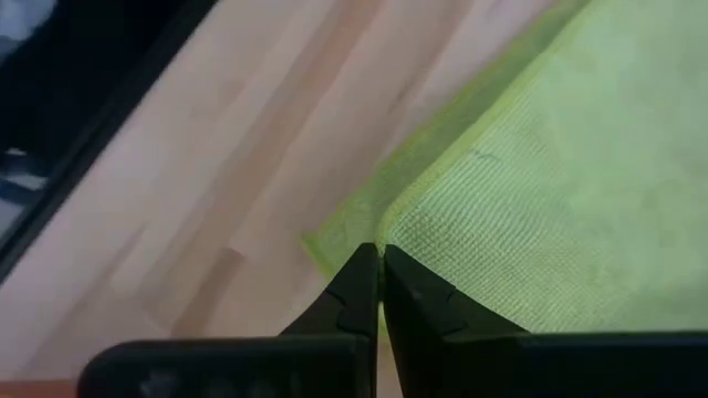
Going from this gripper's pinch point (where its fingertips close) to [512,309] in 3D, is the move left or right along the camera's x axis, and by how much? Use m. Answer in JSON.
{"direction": "right", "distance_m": 0.055}

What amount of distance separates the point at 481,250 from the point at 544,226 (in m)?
0.030

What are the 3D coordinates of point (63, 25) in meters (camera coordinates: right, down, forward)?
(-0.189, -0.114, 0.233)

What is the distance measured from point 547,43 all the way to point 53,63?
0.288 m

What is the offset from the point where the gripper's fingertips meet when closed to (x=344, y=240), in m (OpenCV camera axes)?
(-0.014, 0.000, 0.057)

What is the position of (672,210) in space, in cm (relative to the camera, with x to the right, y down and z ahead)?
(13.6, 0.4, 15.2)

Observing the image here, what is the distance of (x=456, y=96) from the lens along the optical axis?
7.07 inches

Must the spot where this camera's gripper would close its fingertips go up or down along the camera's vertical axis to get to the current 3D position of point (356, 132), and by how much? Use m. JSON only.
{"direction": "up", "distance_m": 0.053}

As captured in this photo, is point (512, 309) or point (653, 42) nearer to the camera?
point (512, 309)

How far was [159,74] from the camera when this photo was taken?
8.36 inches

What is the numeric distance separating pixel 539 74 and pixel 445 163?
6.5 centimetres

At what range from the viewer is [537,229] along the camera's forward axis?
0.502ft

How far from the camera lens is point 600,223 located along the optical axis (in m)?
0.153

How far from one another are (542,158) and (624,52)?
6.8cm

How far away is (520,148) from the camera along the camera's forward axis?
161 millimetres

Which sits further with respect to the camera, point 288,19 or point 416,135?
point 288,19

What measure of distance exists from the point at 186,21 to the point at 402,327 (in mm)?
226

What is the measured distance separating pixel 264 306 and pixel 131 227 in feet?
0.284

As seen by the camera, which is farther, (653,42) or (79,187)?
(79,187)

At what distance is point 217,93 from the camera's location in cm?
20.3

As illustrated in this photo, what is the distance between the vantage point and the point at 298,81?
0.197m

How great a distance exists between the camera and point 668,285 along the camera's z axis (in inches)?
5.70

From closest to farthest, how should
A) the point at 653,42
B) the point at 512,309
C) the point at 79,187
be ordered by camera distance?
the point at 512,309
the point at 653,42
the point at 79,187

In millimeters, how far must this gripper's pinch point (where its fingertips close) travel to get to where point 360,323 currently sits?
49

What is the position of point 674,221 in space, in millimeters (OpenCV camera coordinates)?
(136, 9, 151)

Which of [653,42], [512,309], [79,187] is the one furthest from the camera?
[79,187]

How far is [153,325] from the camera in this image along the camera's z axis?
17.1 cm
